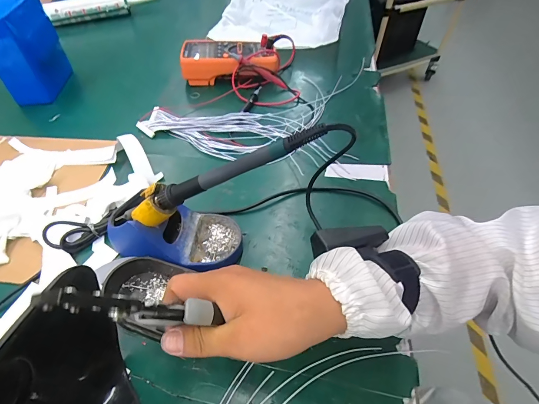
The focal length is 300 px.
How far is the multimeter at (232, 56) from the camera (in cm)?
58.3
